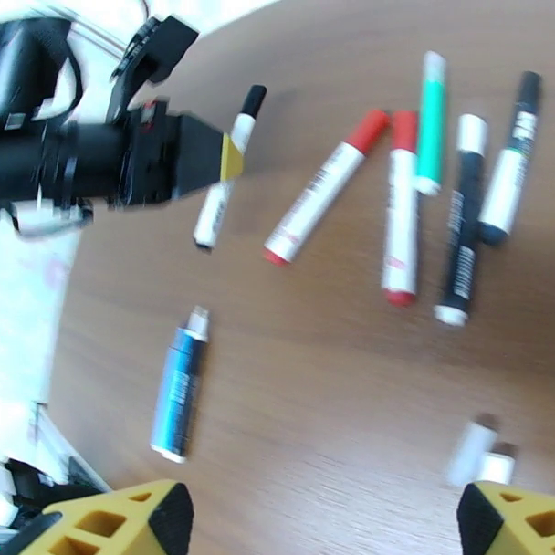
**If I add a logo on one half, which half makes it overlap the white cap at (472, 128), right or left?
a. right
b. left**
a. right

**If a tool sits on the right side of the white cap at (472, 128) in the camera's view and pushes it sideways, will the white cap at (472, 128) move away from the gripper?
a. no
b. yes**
a. no

